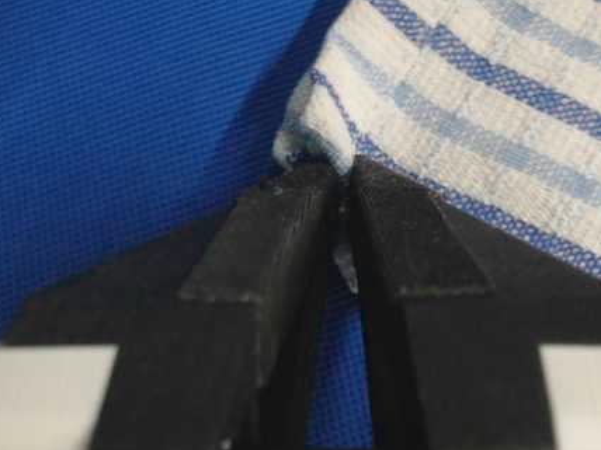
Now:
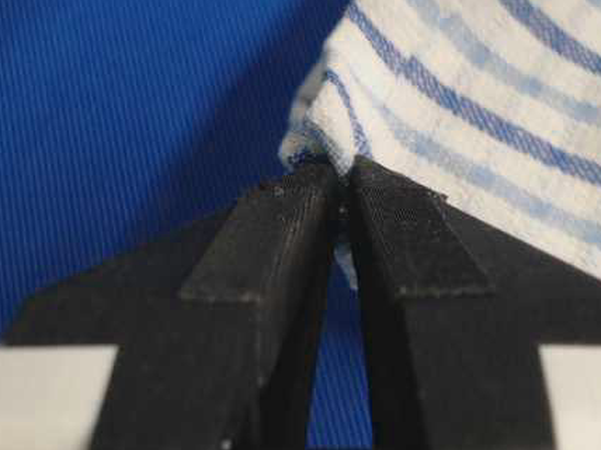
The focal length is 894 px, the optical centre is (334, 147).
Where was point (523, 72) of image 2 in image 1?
[571, 32]
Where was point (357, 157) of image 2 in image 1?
moved
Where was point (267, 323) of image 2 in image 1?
on the gripper
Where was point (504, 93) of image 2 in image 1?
[548, 54]
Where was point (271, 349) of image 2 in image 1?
on the gripper
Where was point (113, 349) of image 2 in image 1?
on the gripper
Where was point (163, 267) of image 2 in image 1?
on the gripper
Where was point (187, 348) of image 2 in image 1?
on the gripper
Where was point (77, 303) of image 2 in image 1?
on the gripper
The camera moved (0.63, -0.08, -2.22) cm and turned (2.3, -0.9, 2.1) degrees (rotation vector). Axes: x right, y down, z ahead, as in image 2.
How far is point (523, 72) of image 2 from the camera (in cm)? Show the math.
Same point in image 1: (571, 32)
Lens distortion: small
Without the rotation = (571, 32) rotated by (-2.3, 0.9, -2.1) degrees = (581, 59)
Disparity in x = 581 − 523 = 58 px
Pixels from centre = 581 − 334 = 247 px
Depth = (focal length × move right − pixels from centre × move ahead) ÷ disparity = (894 × 0.63 − 247 × (-2.22)) ÷ 58 = (563.22 − (-548.34)) ÷ 58 = 1111.56 ÷ 58 = 19.2 cm
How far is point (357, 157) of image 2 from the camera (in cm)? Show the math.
Same point in image 1: it moved, so can't triangulate
Estimated depth ≈ 16.0 cm
